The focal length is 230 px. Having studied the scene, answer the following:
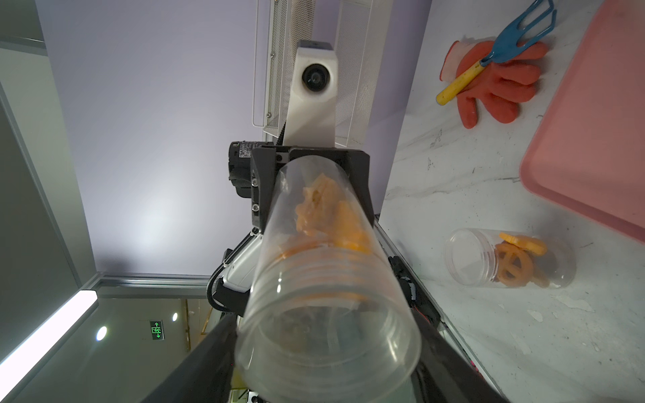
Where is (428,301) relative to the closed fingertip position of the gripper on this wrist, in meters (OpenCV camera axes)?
(0.241, 0.162, 0.400)

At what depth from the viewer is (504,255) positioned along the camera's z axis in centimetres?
27.9

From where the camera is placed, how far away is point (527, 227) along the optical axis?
31.4 centimetres

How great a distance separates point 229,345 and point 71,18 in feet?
2.73

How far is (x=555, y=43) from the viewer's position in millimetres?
296

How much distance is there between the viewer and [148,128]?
633 mm

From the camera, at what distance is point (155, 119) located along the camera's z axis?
2.060 ft

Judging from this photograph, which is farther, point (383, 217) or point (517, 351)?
point (383, 217)

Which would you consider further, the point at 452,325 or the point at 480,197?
the point at 452,325

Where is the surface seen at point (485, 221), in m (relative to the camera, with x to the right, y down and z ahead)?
(0.280, 0.038, 0.379)

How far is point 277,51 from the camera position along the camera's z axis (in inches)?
22.99

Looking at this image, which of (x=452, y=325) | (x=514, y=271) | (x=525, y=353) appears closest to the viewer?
(x=514, y=271)

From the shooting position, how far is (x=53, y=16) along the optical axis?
1.721ft

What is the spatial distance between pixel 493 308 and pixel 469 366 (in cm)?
38.4

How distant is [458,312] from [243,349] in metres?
0.47

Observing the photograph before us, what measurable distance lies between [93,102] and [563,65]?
0.96m

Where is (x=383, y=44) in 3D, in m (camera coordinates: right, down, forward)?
(0.149, -0.324, 0.516)

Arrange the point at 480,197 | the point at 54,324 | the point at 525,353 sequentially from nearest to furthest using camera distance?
the point at 525,353 < the point at 480,197 < the point at 54,324

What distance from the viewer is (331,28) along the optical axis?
0.59m

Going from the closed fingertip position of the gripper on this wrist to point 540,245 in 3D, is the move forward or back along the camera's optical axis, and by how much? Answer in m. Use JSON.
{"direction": "forward", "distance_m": 0.169}

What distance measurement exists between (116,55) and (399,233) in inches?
33.75

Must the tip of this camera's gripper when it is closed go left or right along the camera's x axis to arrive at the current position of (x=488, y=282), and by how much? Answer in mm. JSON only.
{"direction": "right", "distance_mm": 188}

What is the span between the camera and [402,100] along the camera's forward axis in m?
0.69

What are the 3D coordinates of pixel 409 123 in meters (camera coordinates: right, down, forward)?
(0.257, -0.194, 0.641)

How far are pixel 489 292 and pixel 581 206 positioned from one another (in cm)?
16.9

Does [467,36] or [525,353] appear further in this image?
[467,36]

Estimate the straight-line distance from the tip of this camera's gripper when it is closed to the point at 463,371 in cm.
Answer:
5.1
